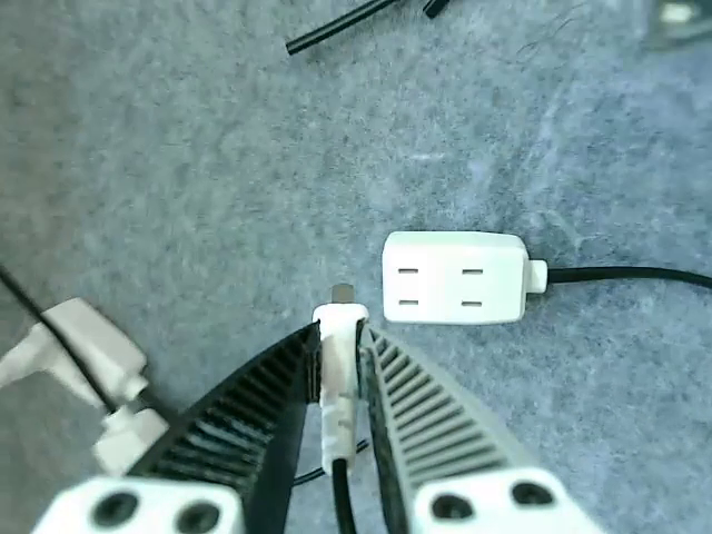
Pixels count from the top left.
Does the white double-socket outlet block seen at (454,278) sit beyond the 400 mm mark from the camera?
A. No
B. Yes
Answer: A.
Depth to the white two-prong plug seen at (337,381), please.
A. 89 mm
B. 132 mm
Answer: B.
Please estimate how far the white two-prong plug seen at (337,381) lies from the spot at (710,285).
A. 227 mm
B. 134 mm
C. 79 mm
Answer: B.
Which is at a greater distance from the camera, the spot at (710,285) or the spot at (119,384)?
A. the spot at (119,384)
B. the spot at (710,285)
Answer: A.
